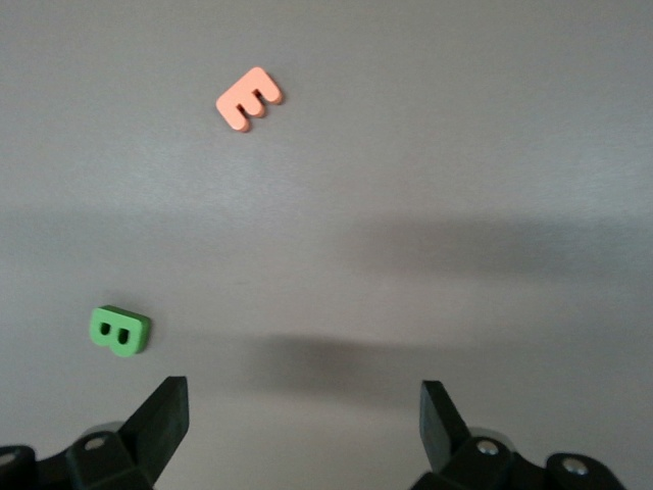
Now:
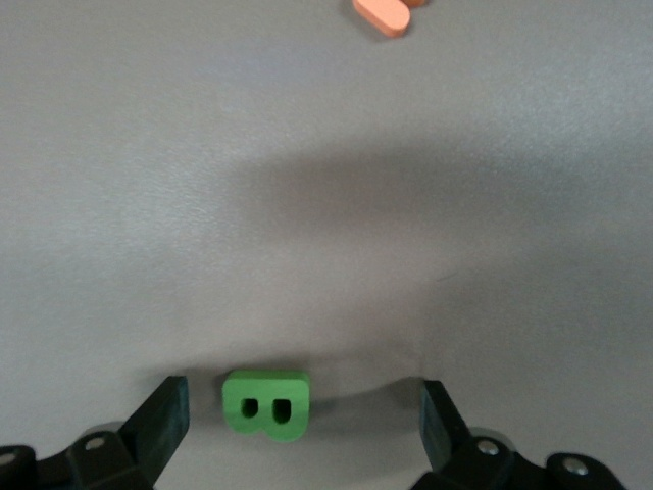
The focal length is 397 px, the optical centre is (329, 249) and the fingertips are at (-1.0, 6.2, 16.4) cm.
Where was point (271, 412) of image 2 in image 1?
[117, 335]
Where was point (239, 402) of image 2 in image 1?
[99, 324]
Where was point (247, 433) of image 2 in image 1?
[100, 344]
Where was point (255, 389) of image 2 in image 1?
[110, 317]
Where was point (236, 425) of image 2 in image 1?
[93, 337]
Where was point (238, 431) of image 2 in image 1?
[96, 341]
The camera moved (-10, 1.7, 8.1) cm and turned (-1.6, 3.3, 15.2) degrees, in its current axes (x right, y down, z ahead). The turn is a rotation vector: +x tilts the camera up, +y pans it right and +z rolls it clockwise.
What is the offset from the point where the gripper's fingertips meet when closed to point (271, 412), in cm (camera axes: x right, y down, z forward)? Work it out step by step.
Match in image 1: (117, 335)
Lens distortion: small
With the camera's turn undone = (117, 335) rotated by (1.6, -3.3, -15.2) degrees = (118, 383)
Parallax in x = 118 - 271 = -153 px
Pixels from centre = 118 - 329 = -211 px
Depth = (focal length · move right - pixels from centre · move ahead) / parallax = (397 · (-10) - (-211) · 8.1) / (-153) = (-3970 - (-1709.1)) / (-153) = -2260.9 / (-153) = 14.8 cm
Right of the camera = (x - centre x) · depth / focal length = (271 - 329) · 14.8 / 397 = -2.2 cm
Down from the camera = (y - centre y) · depth / focal length = (412 - 249) · 14.8 / 397 = 6.1 cm
Offset = (right, down, depth) - fingertips = (-2.2, 6.1, 14.8) - (-1.0, 6.2, 16.4) = (-1.2, -0.1, -1.6) cm
Between the fingers? yes
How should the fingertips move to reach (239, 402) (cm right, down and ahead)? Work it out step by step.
Match in image 1: (99, 324)
Lens distortion: small
With the camera's turn undone = (99, 324) rotated by (1.6, -3.3, -15.2) degrees = (97, 377)
Parallax in x = 97 - 239 = -142 px
Pixels from centre = 97 - 329 = -232 px
Depth = (focal length · move right - pixels from centre · move ahead) / parallax = (397 · (-10) - (-232) · 8.1) / (-142) = (-3970 - (-1879.2)) / (-142) = -2090.8 / (-142) = 14.7 cm
Right of the camera = (x - centre x) · depth / focal length = (239 - 329) · 14.7 / 397 = -3.3 cm
Down from the camera = (y - centre y) · depth / focal length = (402 - 249) · 14.7 / 397 = 5.7 cm
Offset = (right, down, depth) - fingertips = (-3.3, 5.7, 14.7) - (-1.0, 6.2, 16.4) = (-2.3, -0.5, -1.7) cm
Between the fingers? maybe
